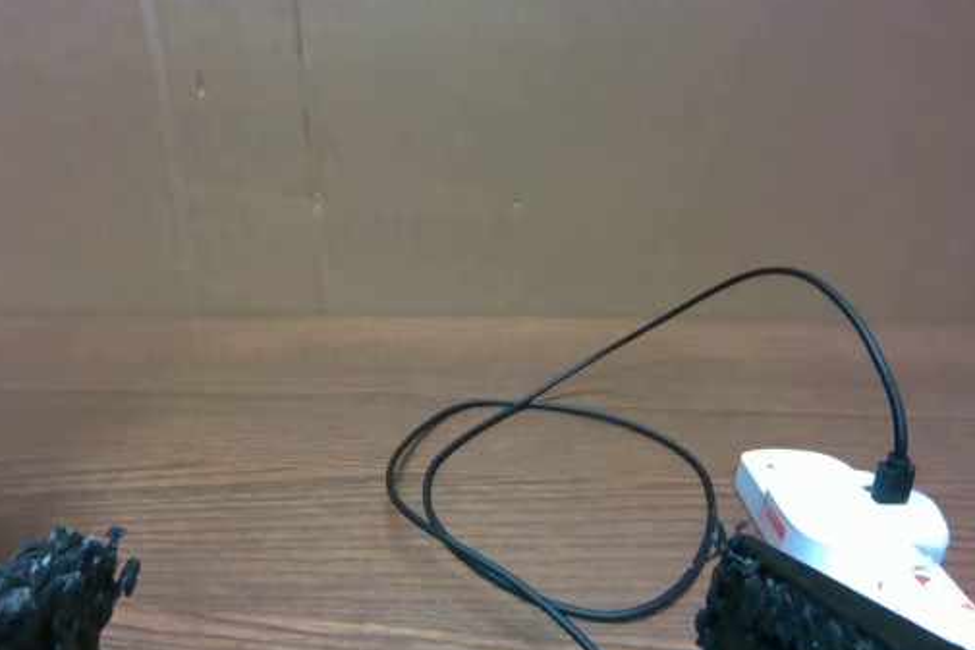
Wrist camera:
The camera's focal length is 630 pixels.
How big is the sideways gap from the hand to the black connector seen at (894, 471), and which way? Answer in inches. Answer in JSON. Count right as positive. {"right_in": 9.1}
Distance the end effector must still advance to draw level with the black connector seen at (894, 471)? Answer in inches. Answer in JSON. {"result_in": 6.9}
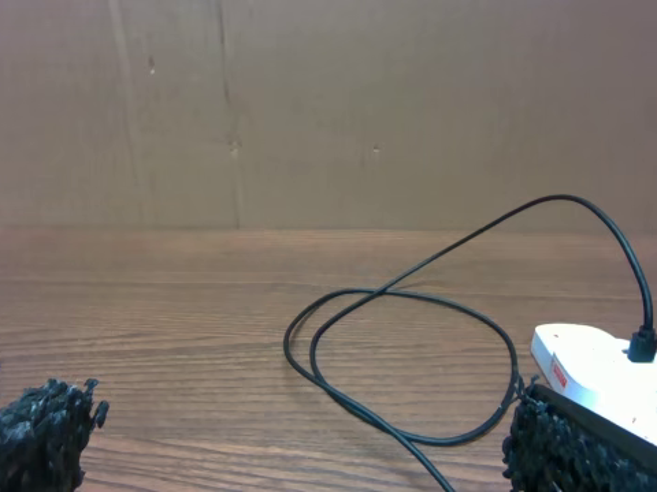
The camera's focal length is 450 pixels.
How big is the sideways gap from the hand to the black connector seen at (643, 340), and which way? Answer in inches. Answer in JSON. Use signs: + is right. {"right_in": 9.0}
Distance the end effector must still advance to draw level with the black connector seen at (643, 340)? Answer in inches. Answer in JSON. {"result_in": 6.8}
